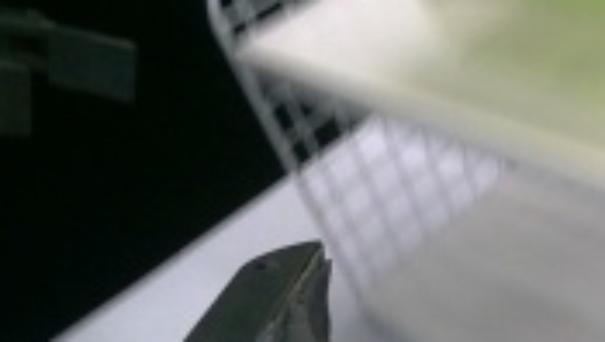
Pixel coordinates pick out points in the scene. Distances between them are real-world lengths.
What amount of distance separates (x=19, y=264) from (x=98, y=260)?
120mm

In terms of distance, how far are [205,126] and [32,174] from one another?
275 millimetres

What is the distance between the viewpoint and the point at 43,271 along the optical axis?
4.333 feet

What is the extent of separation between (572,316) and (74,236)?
104.5cm

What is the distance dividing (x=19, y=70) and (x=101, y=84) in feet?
0.233

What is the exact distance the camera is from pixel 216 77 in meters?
1.336

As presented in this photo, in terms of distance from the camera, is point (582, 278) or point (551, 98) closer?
point (551, 98)

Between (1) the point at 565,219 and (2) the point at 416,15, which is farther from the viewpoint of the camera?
(1) the point at 565,219

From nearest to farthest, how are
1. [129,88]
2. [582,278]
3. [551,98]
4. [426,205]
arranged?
[551,98] → [129,88] → [582,278] → [426,205]

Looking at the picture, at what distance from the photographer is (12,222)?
1.270 m

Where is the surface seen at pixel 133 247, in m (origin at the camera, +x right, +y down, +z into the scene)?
(-0.283, 0.135, 1.376)

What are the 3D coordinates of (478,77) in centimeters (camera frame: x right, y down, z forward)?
(6.9, -3.7, 29.2)

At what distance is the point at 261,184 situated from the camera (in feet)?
4.763

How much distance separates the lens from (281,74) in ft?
1.259

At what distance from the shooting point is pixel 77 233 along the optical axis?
4.338 feet

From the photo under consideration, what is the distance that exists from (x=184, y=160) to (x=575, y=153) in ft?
3.820

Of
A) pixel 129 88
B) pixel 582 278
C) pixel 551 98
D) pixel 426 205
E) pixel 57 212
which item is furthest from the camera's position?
pixel 57 212

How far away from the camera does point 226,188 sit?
1.418 m

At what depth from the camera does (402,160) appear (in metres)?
0.634

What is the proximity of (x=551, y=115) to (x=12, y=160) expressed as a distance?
1104 mm

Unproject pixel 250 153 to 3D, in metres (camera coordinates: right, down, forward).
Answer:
(-0.086, -0.028, 1.416)

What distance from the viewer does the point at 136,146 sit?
4.308ft

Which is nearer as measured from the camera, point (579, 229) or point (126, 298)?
point (579, 229)
